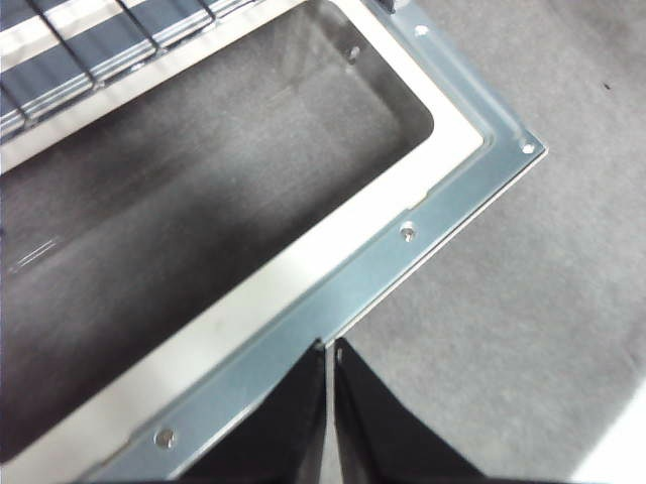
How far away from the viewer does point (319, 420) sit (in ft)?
0.319

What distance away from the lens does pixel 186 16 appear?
22.4 cm

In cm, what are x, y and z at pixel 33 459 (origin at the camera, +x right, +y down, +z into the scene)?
(-9.8, 7.1, 15.0)

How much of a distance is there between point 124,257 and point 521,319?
200 millimetres

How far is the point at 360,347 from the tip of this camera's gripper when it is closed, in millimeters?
102

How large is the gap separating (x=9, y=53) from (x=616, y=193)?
0.313m

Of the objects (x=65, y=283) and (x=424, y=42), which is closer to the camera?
(x=65, y=283)

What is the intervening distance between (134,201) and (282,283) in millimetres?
90

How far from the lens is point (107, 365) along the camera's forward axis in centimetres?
19.9

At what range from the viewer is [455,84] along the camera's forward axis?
0.735 feet

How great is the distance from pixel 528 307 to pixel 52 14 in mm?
255

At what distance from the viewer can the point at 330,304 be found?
7.16 inches

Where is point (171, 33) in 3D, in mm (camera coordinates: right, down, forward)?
(-78, -102, 224)

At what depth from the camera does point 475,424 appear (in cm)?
22.2

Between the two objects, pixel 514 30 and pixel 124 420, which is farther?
pixel 514 30

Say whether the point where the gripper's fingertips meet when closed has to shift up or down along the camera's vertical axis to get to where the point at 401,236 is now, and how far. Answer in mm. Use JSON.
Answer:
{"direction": "up", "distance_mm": 32}

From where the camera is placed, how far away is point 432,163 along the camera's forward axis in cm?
21.0

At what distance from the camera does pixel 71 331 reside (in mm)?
199

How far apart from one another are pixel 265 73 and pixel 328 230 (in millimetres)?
111

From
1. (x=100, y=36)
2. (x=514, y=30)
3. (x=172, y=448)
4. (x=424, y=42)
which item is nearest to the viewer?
(x=172, y=448)

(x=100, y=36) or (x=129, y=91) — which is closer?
(x=100, y=36)

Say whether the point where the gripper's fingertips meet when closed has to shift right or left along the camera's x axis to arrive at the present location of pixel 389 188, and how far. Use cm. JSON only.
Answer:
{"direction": "right", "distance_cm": 2.5}

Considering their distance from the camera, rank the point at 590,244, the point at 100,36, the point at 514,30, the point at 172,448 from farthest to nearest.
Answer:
1. the point at 514,30
2. the point at 590,244
3. the point at 100,36
4. the point at 172,448

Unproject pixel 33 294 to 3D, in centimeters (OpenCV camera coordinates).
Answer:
(-12.9, 2.3, 20.0)

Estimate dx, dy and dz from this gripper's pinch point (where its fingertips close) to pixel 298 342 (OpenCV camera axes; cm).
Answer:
(-1.3, 0.9, 5.2)

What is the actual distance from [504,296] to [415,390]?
7.0cm

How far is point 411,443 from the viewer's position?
0.073 metres
